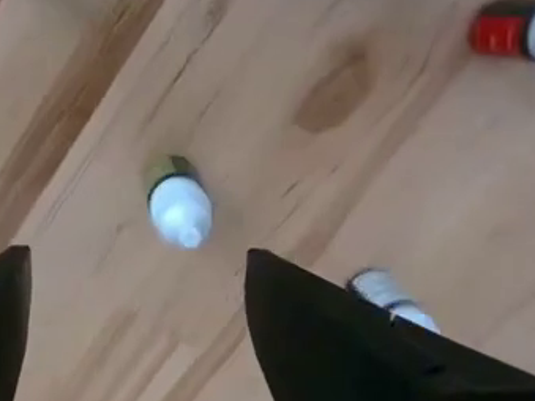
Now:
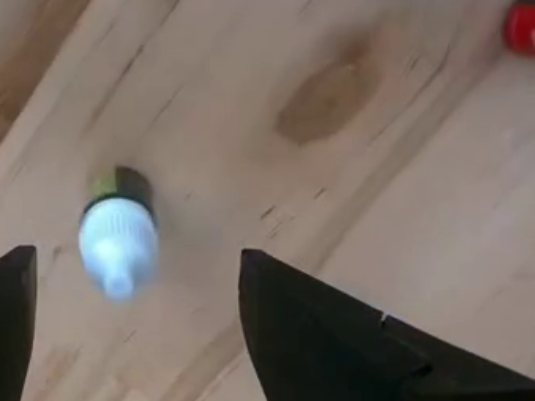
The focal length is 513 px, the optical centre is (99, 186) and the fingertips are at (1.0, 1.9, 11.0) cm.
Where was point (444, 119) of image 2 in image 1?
[428, 108]
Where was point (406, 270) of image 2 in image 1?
[404, 230]
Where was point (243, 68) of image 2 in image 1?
[268, 74]
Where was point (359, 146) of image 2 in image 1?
[361, 132]
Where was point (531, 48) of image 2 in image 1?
[490, 50]
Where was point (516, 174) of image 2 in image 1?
[489, 151]
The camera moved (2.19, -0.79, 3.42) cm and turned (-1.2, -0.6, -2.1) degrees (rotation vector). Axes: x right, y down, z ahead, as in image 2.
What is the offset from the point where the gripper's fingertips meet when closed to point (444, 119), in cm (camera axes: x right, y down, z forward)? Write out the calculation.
Match in image 1: (428, 108)
Lens distortion: small
With the camera's turn undone = (428, 108) rotated by (1.2, 0.6, 2.1) degrees = (440, 109)
Shift in y = 109 - 119 = -10 px
Pixels from centre = 109 - 186 = -77 px
Depth = (focal length × move down - pixels from centre × move ahead) / shift = (513 × (-0.79) - (-77) × 3.42) / (-10) = (-405.27 - (-263.34)) / (-10) = -141.93 / (-10) = 14.2 cm
Right of the camera ≈ 9.7 cm
Down from the camera ≈ -1.9 cm
Offset = (right, down, depth) - fingertips = (9.7, -1.9, 14.2) - (1.0, 1.9, 11.0) = (8.7, -3.8, 3.2) cm
If I closed now, would that point be between the fingertips? no
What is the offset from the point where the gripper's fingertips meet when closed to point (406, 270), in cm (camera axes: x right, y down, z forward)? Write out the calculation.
Match in image 1: (404, 230)
Lens distortion: small
With the camera's turn undone = (404, 230) rotated by (1.2, 0.6, 2.1) degrees = (409, 231)
Shift in y = 231 - 270 = -39 px
Pixels from centre = 231 - 186 = 45 px
Depth = (focal length × move down - pixels from centre × move ahead) / shift = (513 × (-0.79) - 45 × 3.42) / (-39) = (-405.27 - 153.9) / (-39) = -559.17 / (-39) = 14.3 cm
Right of the camera = (x - centre x) × depth / focal length = (406 - 99) × 14.3 / 513 = 8.6 cm
Down from the camera = (y - centre y) × depth / focal length = (270 - 186) × 14.3 / 513 = 2.3 cm
Offset = (right, down, depth) - fingertips = (8.6, 2.3, 14.3) - (1.0, 1.9, 11.0) = (7.6, 0.4, 3.3) cm
If I closed now, would that point be between the fingertips? no
